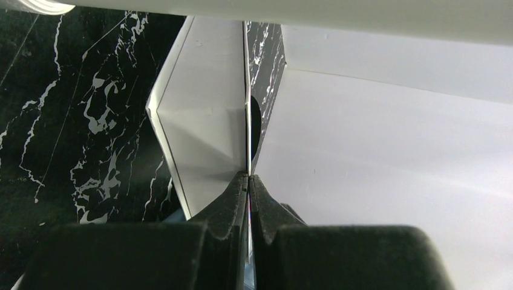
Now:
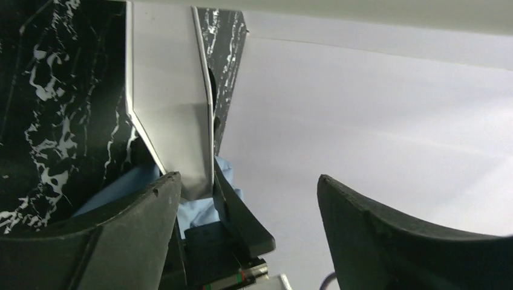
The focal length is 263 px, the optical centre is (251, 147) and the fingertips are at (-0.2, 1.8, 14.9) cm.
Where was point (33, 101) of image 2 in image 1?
[84, 134]
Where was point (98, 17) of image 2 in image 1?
[159, 44]
